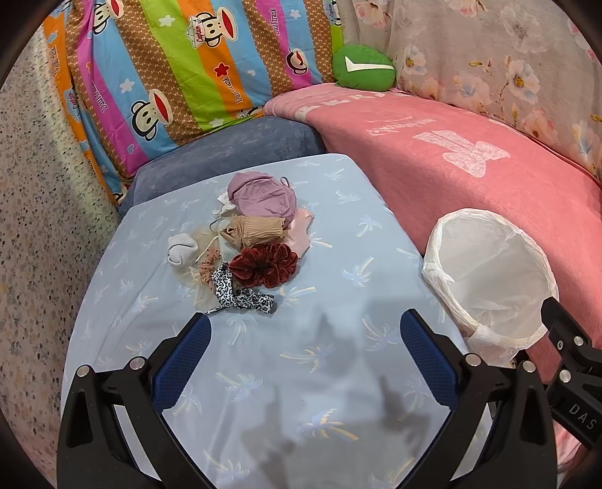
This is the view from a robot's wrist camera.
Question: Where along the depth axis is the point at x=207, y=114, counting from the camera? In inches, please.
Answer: 33.5in

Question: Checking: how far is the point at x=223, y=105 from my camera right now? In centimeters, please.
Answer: 86.3cm

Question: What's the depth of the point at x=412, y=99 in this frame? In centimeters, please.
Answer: 82.2cm

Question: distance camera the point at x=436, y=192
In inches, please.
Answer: 16.9in

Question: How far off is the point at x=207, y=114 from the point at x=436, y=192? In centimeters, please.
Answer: 96.2cm

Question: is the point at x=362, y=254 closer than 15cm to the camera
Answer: no

